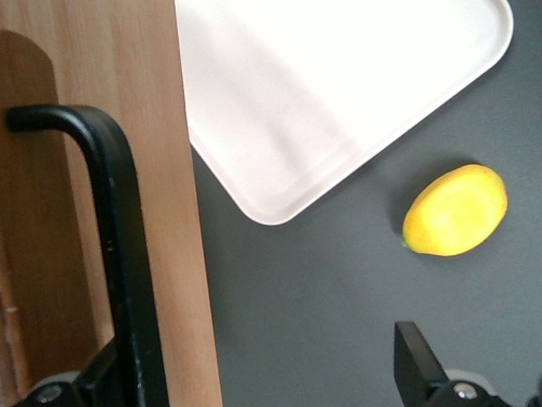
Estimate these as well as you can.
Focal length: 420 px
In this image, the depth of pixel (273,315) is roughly 0.410 meters.
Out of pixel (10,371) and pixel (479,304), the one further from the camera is pixel (479,304).
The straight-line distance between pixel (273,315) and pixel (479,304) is 0.186 meters.
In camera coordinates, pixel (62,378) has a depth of 0.115 meters.
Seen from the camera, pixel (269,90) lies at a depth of 0.360 meters.
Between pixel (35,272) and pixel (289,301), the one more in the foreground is pixel (35,272).
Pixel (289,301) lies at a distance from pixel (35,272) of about 0.291 meters.
